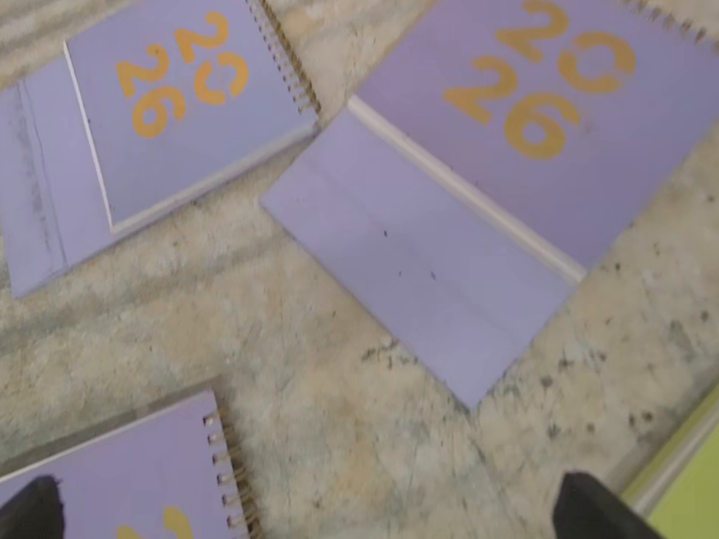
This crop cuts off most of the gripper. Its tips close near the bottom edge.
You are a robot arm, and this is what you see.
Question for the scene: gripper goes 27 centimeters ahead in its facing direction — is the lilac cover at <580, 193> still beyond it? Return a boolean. False
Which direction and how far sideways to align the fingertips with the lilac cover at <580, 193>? 13 centimeters right
